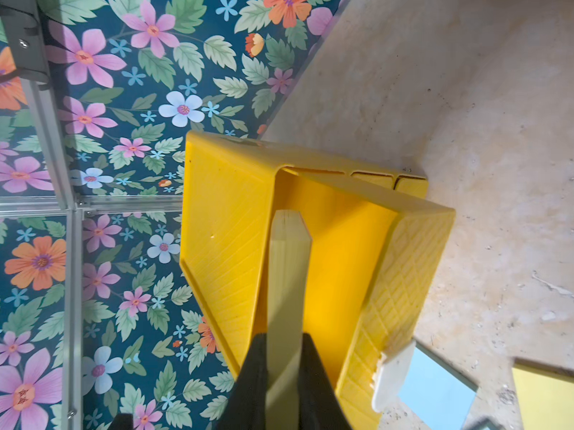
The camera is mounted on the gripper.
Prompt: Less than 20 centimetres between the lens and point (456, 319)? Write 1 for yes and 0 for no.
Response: 0

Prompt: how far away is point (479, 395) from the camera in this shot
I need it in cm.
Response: Estimated at 26.9 centimetres.

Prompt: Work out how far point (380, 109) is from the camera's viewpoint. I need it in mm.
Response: I'd estimate 336 millimetres.

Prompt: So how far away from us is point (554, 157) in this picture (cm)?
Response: About 21.7 centimetres from the camera.

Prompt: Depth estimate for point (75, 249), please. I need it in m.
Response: It's about 0.557 metres away.

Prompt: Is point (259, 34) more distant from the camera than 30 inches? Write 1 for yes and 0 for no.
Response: 0

